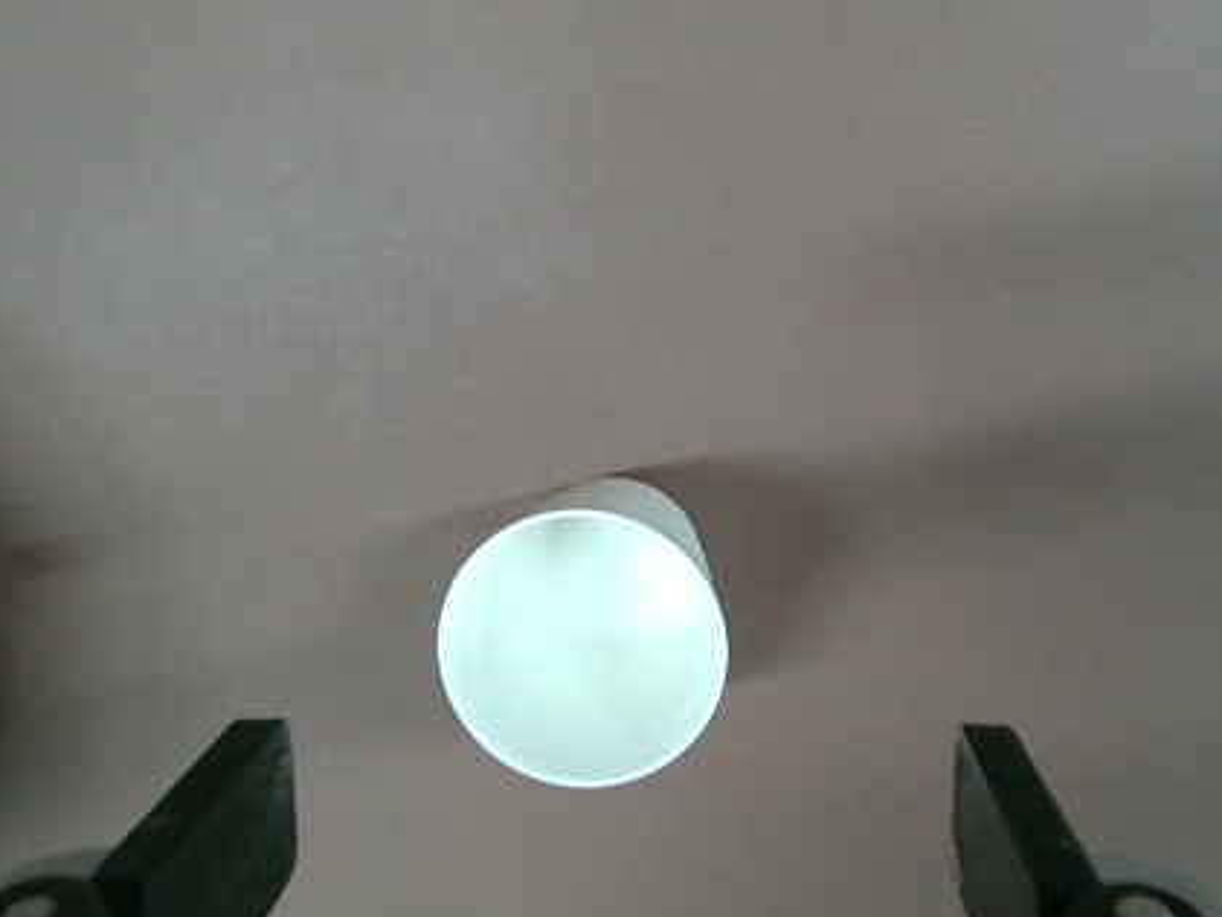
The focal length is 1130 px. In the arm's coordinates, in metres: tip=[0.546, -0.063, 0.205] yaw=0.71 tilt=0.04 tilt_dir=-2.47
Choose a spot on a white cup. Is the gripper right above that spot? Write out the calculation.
White cup: at (584, 645)
Spot straight below the gripper: (679, 535)
Error right in the picture: about -0.036 m
Error up in the picture: about -0.051 m
Picture right, in the arm's axes = (cos(yaw), sin(yaw)) = (cos(0.71), sin(0.71)) = (0.758, 0.652)
Picture up, in the arm's axes = (-sin(yaw), cos(yaw)) = (-0.652, 0.758)
Move = error right * picture right + error up * picture up = -0.036 * (0.758, 0.652) + (-0.051) * (-0.652, 0.758) = (0.006, -0.062) m
Target = tip + move = (0.546, -0.063) + (0.006, -0.062) = (0.552, -0.125) m
Length of the move = sqrt(0.006^2 + (-0.062)^2) = 0.062 m
Lined up (within 0.02 m)? 0.062 >= 0.02, so no
